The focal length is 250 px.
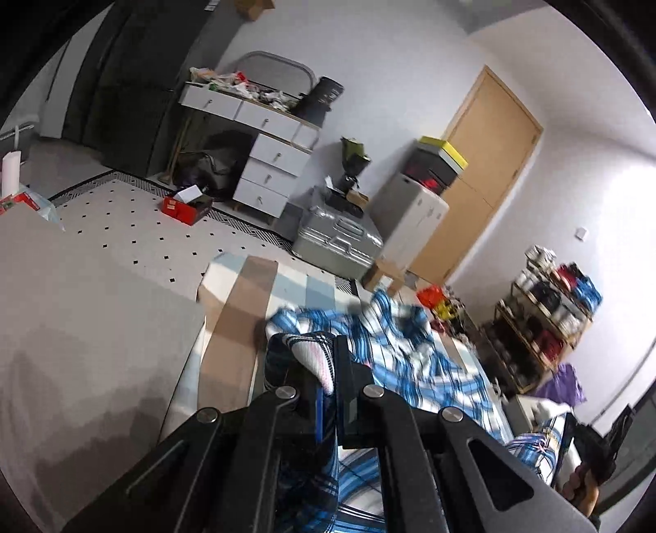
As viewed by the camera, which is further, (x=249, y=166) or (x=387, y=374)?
(x=249, y=166)

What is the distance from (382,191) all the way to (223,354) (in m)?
1.893

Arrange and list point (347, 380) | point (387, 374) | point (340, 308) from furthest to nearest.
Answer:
point (340, 308)
point (387, 374)
point (347, 380)

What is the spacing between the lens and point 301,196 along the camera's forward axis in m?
1.827

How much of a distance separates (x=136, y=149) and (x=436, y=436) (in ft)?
6.292

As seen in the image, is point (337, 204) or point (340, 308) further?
point (337, 204)

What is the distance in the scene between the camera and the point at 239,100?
1.117 meters

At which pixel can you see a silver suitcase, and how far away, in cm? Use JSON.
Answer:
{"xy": [336, 238], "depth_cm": 136.6}

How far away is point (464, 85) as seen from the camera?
144.8 cm

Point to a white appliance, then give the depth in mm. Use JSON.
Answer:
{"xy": [410, 213], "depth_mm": 1495}

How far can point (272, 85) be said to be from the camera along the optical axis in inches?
51.06

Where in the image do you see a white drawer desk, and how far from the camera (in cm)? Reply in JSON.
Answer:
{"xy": [263, 144], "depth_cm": 128.8}

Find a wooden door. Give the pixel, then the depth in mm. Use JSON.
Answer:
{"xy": [484, 164], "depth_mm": 1882}

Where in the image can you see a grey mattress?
[82, 328]

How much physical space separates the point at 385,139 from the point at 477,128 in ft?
3.106

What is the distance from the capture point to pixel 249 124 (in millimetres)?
1212

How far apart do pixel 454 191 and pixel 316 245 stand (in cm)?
145.8

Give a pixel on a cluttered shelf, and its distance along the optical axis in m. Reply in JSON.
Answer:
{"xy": [545, 312], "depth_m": 0.998}

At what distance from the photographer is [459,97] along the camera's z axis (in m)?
1.521

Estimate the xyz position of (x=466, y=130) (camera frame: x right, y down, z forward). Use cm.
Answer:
(120.1, -133.5, 170.5)

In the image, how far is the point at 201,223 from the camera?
124.3 centimetres

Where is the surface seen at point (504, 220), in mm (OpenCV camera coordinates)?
(1763, -615, 2063)

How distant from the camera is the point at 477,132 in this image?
1711 mm
